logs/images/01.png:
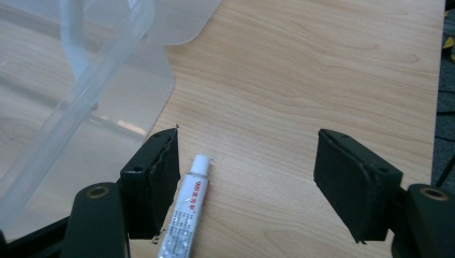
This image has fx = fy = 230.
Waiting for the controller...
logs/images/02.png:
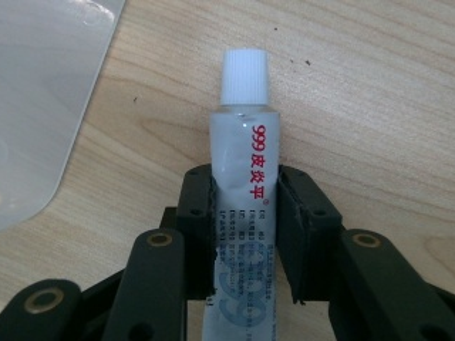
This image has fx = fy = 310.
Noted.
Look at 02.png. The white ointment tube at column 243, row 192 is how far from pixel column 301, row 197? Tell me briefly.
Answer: Approximately 1.5 centimeters.
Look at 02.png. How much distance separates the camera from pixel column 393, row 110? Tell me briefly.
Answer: It's 10.6 centimeters away.
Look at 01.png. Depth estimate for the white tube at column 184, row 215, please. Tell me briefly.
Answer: Estimated at 17.8 centimeters.
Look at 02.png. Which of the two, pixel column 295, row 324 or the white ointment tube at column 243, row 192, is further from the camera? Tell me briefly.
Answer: Pixel column 295, row 324.
